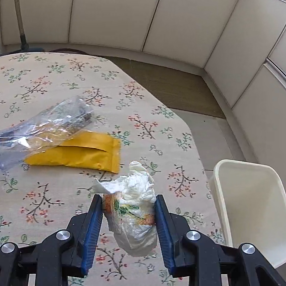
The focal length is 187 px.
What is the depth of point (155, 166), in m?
0.276
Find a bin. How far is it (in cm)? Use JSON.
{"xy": [250, 208], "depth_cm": 40.7}
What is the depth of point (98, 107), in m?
0.320
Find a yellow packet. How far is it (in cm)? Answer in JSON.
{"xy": [81, 154], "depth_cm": 24.5}
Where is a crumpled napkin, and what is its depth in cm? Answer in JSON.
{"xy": [133, 214], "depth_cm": 10.3}
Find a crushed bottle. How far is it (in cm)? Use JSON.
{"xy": [36, 136], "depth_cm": 22.4}
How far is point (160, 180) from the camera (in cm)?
26.5
